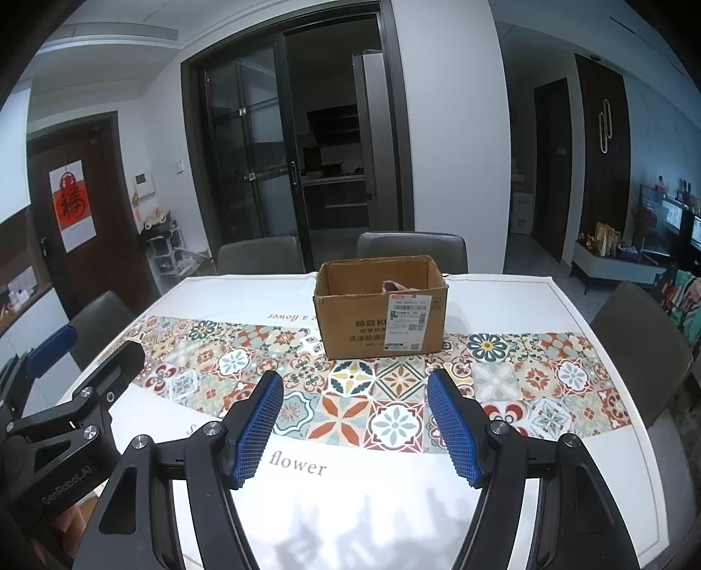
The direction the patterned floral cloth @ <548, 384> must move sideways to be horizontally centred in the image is left.
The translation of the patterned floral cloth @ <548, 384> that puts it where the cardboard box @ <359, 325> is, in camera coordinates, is 35.6 centimeters to the left, 11.3 centimeters up and 8.8 centimeters forward.
